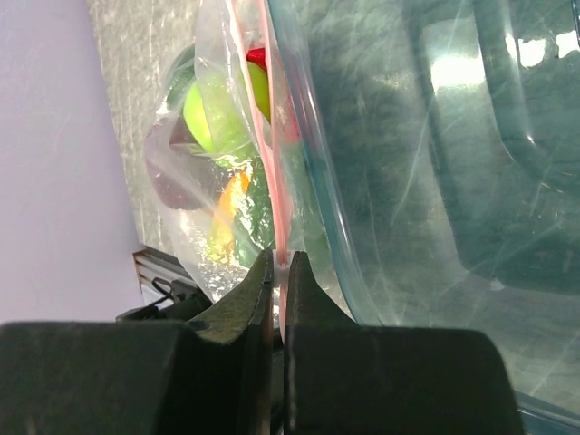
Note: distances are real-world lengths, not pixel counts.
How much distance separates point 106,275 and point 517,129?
75.4 centimetres

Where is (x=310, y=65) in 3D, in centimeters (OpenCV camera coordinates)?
(1.1, -12.3, 29.1)

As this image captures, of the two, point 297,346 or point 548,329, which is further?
point 548,329

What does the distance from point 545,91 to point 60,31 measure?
2.507 feet

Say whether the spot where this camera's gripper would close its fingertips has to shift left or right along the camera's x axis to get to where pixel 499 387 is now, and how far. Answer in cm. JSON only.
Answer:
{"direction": "right", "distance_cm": 2.3}

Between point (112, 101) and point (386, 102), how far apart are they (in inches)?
23.01

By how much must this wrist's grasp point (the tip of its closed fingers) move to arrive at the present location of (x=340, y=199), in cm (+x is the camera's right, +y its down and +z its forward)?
(4.2, -3.2, 15.2)

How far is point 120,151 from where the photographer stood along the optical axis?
2.247ft

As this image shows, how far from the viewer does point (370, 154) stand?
0.884 ft

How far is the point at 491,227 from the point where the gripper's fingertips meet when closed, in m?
0.143

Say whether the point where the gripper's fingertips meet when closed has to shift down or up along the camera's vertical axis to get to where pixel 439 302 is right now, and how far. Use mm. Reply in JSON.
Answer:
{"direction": "down", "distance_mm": 44}

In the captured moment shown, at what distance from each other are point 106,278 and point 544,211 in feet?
2.486

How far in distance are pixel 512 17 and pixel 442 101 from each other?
2.10 inches

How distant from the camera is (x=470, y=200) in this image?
0.223 m

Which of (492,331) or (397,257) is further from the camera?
(397,257)

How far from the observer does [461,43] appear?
20.5cm

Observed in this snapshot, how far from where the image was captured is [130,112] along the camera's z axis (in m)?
0.600

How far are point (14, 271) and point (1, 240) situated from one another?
5.8 centimetres

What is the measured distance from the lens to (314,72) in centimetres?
29.0

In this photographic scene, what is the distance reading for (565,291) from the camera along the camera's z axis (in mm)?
196

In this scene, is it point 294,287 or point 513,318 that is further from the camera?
point 513,318

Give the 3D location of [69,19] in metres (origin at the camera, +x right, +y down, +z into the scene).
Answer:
(-0.415, -0.358, 0.642)

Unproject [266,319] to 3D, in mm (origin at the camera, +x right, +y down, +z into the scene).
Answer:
(-7, 25, 85)

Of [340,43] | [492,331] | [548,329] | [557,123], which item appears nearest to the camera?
[557,123]

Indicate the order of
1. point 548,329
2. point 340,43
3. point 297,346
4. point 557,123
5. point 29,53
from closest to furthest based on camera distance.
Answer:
point 297,346, point 557,123, point 548,329, point 340,43, point 29,53

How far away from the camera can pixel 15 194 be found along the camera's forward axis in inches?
24.09

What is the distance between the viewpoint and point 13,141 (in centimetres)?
60.4
